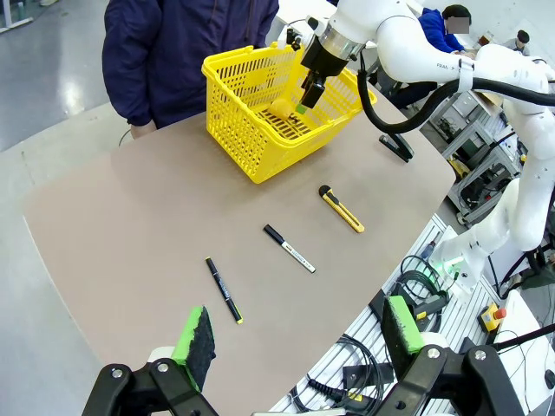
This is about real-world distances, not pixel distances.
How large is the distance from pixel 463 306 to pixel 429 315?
0.725 feet

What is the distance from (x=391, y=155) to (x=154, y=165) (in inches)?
27.36

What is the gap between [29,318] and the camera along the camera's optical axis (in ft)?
3.364

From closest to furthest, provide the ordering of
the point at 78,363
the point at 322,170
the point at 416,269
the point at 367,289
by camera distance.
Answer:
the point at 367,289, the point at 322,170, the point at 416,269, the point at 78,363

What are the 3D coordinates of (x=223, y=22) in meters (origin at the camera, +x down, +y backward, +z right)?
(-0.500, -0.658, -0.144)

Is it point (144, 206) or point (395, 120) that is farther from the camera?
point (395, 120)

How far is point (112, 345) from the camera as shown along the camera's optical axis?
0.436m

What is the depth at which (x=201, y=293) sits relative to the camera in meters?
0.536

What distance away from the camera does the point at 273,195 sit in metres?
0.690

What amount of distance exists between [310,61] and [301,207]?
1.041ft

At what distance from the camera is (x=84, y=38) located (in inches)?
72.99

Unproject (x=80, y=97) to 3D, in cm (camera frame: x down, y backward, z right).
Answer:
(-81.0, -160.8, -129.1)

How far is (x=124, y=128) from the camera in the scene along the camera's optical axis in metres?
1.613

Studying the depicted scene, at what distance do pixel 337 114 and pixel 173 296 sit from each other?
0.586 m

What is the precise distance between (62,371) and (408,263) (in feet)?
4.723

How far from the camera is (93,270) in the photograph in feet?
1.561

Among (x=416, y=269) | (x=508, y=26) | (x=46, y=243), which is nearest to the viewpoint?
(x=46, y=243)

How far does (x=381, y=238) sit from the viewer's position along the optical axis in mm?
754

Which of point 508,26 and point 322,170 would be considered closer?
point 322,170

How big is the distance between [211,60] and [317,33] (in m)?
0.212

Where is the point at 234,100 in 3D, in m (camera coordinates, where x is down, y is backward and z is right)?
(-0.224, -0.536, -0.085)

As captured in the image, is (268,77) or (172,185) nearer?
(172,185)

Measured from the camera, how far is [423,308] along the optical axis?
818 mm
